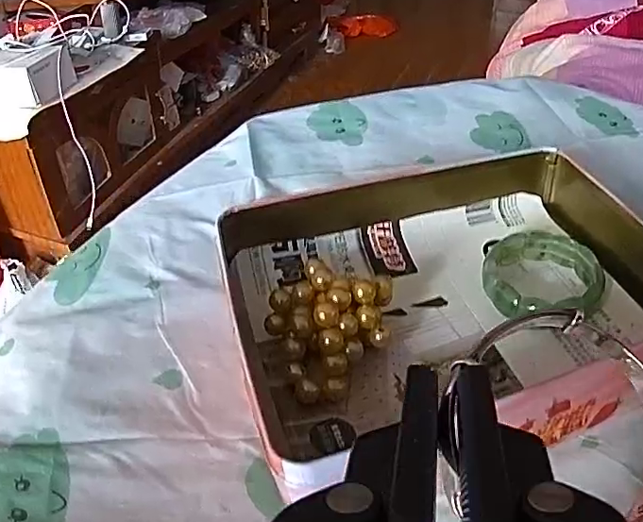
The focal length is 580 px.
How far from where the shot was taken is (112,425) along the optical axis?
0.232m

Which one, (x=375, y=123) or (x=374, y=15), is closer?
(x=375, y=123)

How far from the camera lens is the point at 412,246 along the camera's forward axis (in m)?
0.317

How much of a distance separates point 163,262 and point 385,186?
0.129 meters

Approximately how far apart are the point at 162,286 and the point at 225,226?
0.172 ft

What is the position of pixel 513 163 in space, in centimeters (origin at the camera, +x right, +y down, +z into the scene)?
(10.8, -5.5, 31.3)

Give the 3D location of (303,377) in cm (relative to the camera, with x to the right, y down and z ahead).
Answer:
(-0.9, 5.0, 24.9)

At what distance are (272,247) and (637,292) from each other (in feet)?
0.629

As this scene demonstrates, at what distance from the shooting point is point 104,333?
10.78 inches

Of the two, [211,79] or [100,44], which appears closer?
[100,44]

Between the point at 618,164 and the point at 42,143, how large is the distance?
1038mm

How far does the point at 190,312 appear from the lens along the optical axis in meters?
0.289

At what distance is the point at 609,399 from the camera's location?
20.9 centimetres

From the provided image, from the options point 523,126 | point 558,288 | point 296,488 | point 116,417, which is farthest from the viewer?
point 523,126

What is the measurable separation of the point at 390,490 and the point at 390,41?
242.4 centimetres

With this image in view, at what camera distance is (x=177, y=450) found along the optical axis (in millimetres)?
227

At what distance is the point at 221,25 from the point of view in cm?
154.4

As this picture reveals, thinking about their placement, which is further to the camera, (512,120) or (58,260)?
(58,260)

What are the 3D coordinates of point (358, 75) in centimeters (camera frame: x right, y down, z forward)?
(11.8, -66.2, 200.5)

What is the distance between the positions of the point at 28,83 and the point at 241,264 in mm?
877

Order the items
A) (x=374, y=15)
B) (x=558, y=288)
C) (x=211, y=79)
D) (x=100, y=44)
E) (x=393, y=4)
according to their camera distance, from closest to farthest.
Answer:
(x=558, y=288), (x=100, y=44), (x=211, y=79), (x=374, y=15), (x=393, y=4)

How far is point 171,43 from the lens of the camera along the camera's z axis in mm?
1360

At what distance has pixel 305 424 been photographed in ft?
0.777
